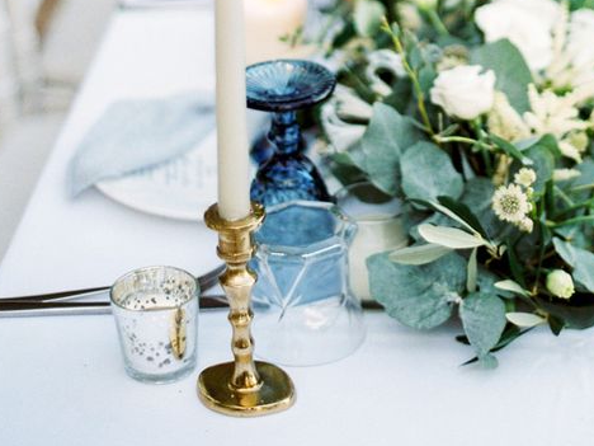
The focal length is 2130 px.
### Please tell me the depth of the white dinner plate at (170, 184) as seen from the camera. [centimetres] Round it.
Around 142 centimetres

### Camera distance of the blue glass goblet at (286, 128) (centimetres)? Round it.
Around 129 centimetres

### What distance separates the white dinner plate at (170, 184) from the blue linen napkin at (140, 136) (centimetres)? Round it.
Around 6 centimetres

